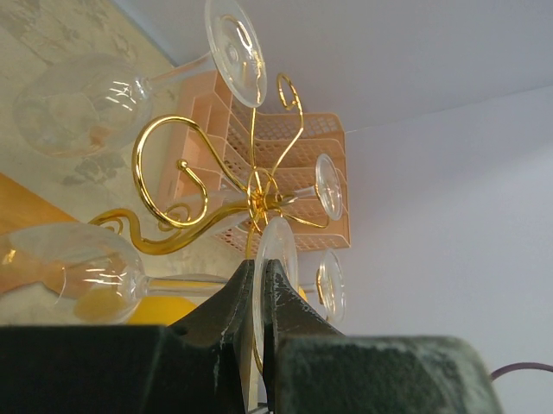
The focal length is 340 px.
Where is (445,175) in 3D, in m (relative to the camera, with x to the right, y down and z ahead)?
(0.422, -0.089, 0.858)

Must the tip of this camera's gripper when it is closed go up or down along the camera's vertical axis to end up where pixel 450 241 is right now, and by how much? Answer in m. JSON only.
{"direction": "down", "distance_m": 0.051}

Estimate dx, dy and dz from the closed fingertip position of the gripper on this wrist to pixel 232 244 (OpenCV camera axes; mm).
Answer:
(-108, 57, 649)

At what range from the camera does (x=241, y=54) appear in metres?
0.207

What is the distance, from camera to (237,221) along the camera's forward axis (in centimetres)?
28.3

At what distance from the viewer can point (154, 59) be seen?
2.124 feet

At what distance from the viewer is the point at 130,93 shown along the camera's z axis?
232 mm

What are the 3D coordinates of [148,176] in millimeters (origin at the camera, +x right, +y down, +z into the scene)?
(-233, -59, 587)

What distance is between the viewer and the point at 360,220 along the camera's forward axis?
0.919 m

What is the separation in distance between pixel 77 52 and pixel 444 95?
803 millimetres

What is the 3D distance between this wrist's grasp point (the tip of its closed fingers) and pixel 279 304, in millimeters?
55

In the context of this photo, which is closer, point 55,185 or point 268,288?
point 268,288

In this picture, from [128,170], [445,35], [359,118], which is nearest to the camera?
[128,170]

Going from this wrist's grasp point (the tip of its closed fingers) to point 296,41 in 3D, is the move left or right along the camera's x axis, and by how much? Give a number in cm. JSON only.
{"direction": "right", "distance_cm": 4.1}

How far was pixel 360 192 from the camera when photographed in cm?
93.9

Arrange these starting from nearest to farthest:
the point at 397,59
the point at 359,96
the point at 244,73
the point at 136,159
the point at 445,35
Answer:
the point at 136,159
the point at 244,73
the point at 445,35
the point at 397,59
the point at 359,96

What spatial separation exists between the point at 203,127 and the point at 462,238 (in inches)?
25.62

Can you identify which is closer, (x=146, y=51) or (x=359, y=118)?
(x=146, y=51)

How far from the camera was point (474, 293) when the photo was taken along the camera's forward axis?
0.763 meters

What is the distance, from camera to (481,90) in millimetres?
835

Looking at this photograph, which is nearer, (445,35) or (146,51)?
(146,51)

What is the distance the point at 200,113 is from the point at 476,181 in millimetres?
674

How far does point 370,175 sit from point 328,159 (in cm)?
63.1

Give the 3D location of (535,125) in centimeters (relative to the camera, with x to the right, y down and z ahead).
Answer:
(61.5, -20.5, 80.3)

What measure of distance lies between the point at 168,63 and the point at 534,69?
821mm

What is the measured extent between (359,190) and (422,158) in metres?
0.185

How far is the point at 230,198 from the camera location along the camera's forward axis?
0.878 feet
